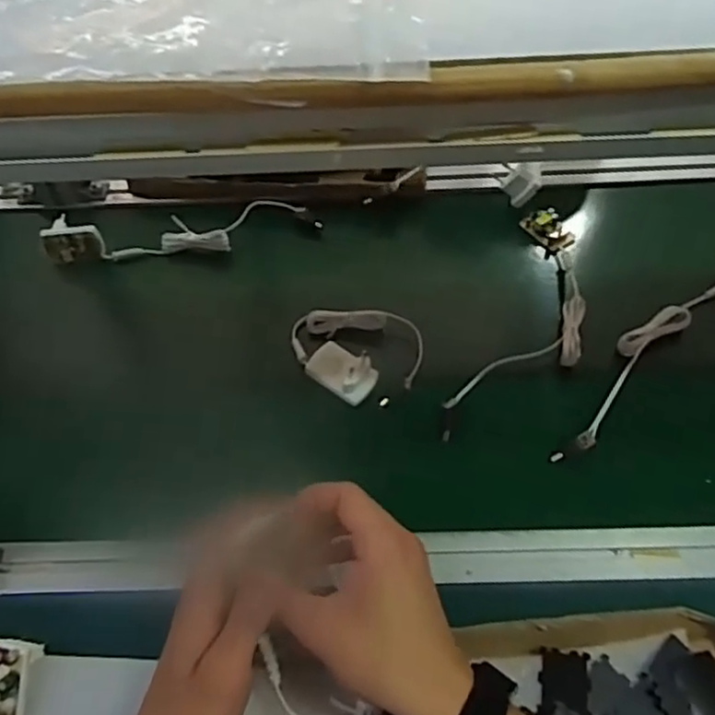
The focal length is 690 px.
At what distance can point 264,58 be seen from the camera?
0.749 feet

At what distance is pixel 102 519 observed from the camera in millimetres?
1028

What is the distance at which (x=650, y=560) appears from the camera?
52.6 cm

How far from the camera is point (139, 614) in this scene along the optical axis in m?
0.544

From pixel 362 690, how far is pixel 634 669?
220 mm

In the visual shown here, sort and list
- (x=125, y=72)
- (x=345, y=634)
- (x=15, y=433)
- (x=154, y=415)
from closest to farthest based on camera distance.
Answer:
(x=125, y=72) → (x=345, y=634) → (x=15, y=433) → (x=154, y=415)

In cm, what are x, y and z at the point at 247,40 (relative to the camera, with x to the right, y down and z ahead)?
(-3.7, -10.7, 23.1)

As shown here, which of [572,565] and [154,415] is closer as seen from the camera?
[572,565]

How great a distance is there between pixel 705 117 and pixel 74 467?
0.967 m

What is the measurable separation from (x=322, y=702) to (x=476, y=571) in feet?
0.480

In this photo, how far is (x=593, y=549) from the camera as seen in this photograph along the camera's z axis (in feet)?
1.745

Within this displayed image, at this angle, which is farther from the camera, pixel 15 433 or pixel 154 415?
pixel 154 415

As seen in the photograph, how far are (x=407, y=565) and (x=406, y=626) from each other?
1.30 inches

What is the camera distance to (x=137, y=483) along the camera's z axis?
105.8 centimetres

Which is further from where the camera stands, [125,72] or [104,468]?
[104,468]

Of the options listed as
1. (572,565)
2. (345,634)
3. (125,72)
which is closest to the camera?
(125,72)

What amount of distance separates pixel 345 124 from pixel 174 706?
0.312 metres

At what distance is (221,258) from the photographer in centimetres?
75.7

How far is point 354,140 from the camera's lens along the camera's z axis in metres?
0.261

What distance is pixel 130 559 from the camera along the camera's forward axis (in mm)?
578

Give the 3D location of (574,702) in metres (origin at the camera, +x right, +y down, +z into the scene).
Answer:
(0.146, 0.232, 0.461)

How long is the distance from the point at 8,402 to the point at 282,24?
2.858ft

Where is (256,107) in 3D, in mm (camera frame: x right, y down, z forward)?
(-35, -86, 236)
